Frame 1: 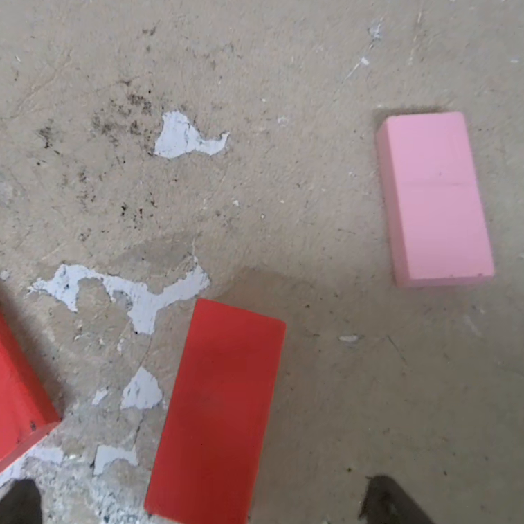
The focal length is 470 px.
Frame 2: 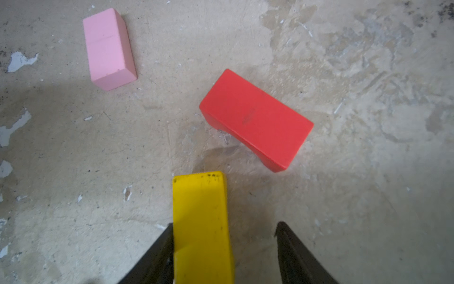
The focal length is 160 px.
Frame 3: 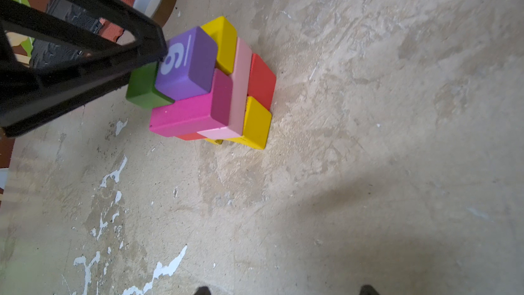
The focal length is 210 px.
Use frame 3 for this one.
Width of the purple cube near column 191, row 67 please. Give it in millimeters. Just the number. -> 28
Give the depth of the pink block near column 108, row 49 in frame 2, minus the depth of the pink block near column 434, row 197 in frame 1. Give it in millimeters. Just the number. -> -41
